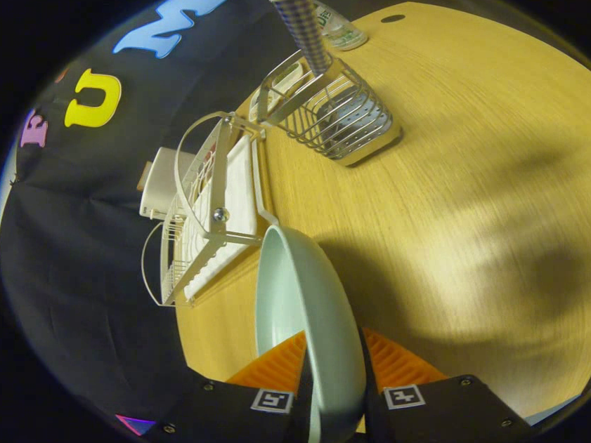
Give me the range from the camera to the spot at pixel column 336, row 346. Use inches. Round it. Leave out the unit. 3
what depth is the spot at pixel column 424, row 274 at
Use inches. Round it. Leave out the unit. 5
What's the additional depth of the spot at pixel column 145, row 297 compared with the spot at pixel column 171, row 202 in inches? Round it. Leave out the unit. 9
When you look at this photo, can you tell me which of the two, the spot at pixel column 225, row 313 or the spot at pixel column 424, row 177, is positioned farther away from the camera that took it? spot at pixel column 225, row 313
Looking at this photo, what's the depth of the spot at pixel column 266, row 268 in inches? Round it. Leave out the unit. 9
